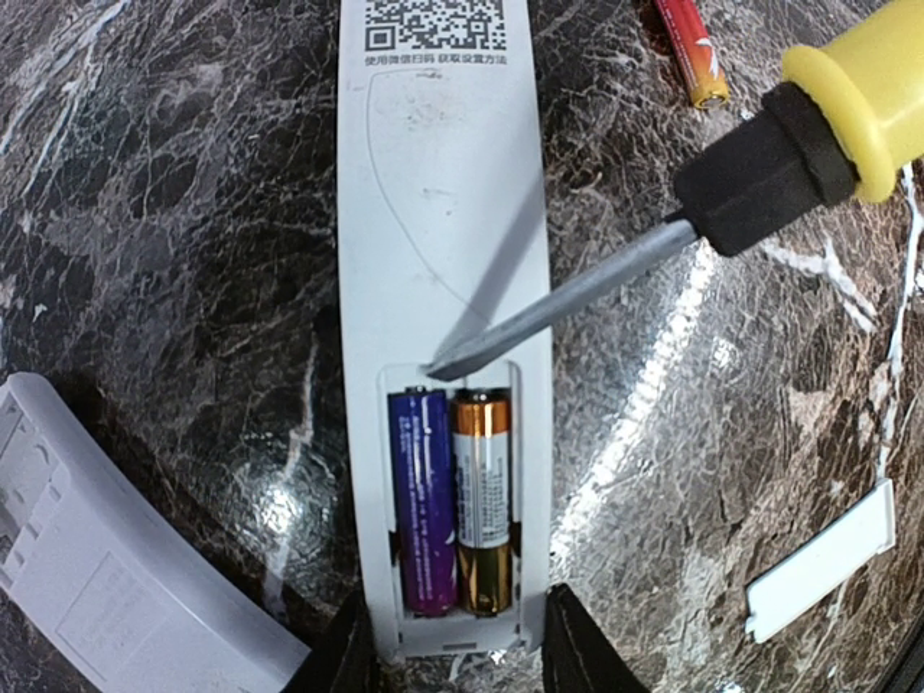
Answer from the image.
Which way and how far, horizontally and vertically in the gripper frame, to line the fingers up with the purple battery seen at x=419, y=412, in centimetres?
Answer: It's 0.8 centimetres to the left and 4.4 centimetres up.
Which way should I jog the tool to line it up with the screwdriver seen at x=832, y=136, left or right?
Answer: My answer: right.
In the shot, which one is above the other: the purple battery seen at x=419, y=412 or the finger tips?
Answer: In the shot, the purple battery seen at x=419, y=412 is above the finger tips.
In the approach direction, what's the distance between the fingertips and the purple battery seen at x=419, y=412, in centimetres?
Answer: 0.9 centimetres from the fingertips.
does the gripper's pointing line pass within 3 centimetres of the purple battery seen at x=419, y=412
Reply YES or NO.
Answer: NO.
